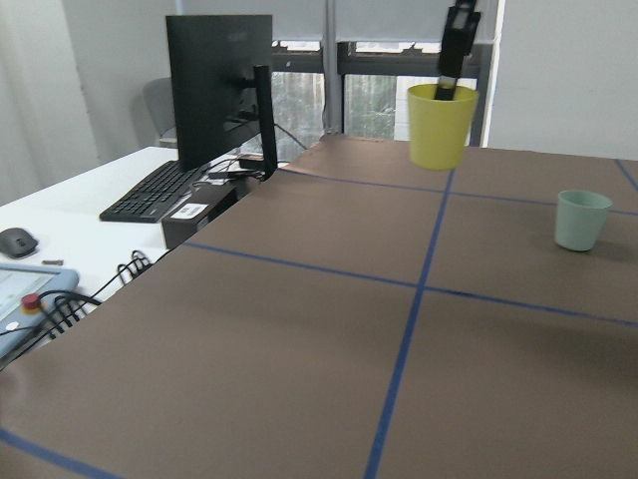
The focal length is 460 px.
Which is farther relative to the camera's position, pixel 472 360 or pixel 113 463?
pixel 472 360

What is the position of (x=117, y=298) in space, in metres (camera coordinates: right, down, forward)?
(-0.275, 0.078, 0.630)

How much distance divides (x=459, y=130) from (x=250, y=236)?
0.414 metres

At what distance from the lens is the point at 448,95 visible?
0.517 metres

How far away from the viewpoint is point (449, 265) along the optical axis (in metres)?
0.714

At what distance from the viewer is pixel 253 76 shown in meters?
1.202

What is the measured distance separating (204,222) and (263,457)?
0.637 meters

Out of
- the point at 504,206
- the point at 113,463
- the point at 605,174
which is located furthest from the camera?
the point at 605,174

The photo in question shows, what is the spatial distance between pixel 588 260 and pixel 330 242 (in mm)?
410

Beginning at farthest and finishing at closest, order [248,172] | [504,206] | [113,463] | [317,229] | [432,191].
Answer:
1. [248,172]
2. [432,191]
3. [504,206]
4. [317,229]
5. [113,463]

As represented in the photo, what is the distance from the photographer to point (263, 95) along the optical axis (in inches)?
46.31

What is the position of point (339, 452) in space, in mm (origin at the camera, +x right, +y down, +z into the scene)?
(18, 190, 418)

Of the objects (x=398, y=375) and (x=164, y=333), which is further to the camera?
(x=164, y=333)

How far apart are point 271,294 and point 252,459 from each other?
260 millimetres

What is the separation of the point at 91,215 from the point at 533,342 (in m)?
1.009

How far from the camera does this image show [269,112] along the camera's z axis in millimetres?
1194

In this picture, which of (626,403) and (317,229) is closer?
(626,403)

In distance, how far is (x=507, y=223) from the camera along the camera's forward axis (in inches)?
33.64

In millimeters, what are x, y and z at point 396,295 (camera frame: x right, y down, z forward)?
(107, 75, 641)

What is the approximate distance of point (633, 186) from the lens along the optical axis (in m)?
1.021

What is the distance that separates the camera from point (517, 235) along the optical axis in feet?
2.653

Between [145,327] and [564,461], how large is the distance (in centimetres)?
47.3

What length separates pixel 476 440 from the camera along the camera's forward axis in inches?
16.90
